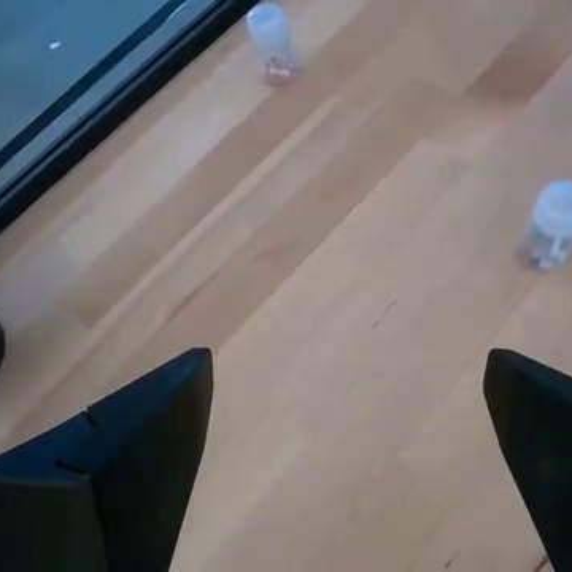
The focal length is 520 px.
With this view, which vertical direction should the gripper go to avoid bumping into the white cap at (269,40)?
A) up B) down
B
To open up space between the gripper and the white cap at (269,40), which way should the gripper move sideways?
A) left B) right
B
